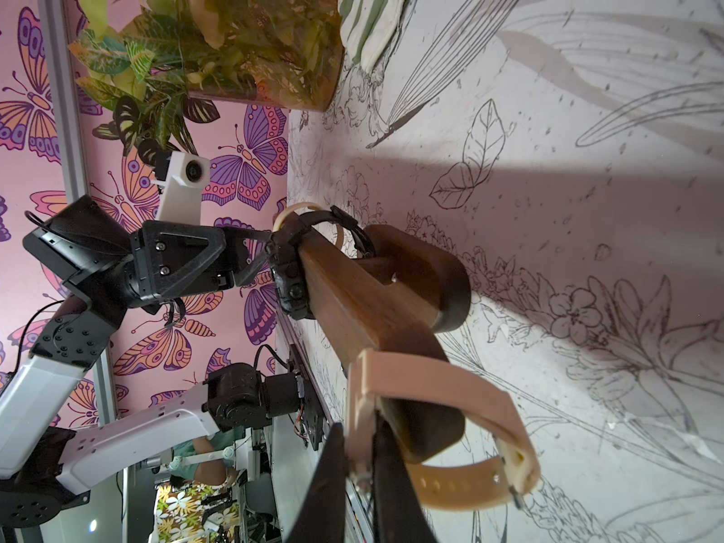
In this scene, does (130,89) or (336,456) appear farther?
(130,89)

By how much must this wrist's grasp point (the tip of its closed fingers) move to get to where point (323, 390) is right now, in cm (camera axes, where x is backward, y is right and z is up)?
(-36.3, -5.7, -11.6)

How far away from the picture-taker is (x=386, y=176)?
26.8 cm

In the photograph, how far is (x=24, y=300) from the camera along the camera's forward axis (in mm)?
604

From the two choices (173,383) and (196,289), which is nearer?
(196,289)

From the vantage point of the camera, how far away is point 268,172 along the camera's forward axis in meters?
0.716

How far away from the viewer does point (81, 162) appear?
55.6 cm

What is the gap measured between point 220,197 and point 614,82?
717 mm

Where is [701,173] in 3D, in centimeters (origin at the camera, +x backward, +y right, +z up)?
(-9.4, 10.4, 2.8)

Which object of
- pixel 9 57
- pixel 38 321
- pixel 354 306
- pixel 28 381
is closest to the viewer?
pixel 354 306

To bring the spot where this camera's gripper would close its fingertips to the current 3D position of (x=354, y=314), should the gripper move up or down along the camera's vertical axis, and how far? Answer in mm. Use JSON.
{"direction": "up", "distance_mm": 33}

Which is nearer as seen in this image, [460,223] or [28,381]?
[460,223]

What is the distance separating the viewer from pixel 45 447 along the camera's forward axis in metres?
0.405

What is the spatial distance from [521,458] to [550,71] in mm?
145

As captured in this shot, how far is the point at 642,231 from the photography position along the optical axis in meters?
0.108

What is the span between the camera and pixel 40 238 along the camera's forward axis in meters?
0.299

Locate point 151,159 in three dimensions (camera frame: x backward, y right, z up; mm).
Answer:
(-345, -241, 119)

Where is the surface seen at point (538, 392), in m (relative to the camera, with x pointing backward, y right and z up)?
(-0.146, 0.083, -0.053)

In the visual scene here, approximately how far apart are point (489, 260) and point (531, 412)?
7.3cm

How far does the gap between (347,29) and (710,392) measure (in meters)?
0.355

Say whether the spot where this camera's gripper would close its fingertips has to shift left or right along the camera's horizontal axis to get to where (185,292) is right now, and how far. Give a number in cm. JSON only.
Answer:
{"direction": "left", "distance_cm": 17.4}

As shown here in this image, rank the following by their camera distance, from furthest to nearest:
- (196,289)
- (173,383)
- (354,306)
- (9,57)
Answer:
(173,383), (9,57), (196,289), (354,306)

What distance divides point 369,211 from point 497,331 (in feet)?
0.563

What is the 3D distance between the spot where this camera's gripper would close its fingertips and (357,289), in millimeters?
60

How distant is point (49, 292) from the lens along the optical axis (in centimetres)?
61.6

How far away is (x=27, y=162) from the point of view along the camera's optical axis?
1.797ft

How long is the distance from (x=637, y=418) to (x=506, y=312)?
0.061 metres
